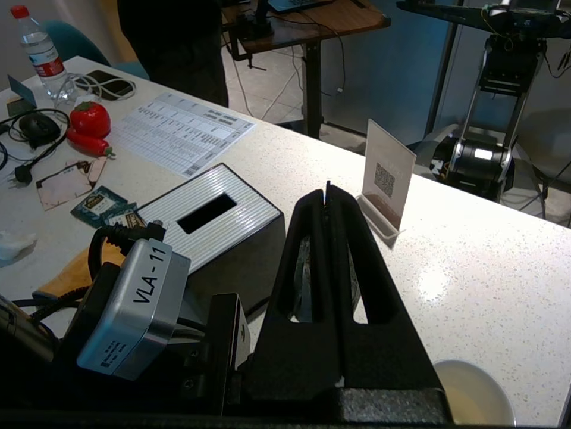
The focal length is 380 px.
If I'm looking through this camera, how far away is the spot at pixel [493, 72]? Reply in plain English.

Roughly 118.9 centimetres from the viewpoint.

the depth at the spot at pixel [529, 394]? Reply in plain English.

43.3 centimetres, roughly.

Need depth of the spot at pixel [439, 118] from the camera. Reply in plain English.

That's 181.4 centimetres.

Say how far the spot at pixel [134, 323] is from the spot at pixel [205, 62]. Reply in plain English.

Looks like 112.6 centimetres.

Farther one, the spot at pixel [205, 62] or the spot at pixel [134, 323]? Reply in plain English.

The spot at pixel [205, 62], I'd say.

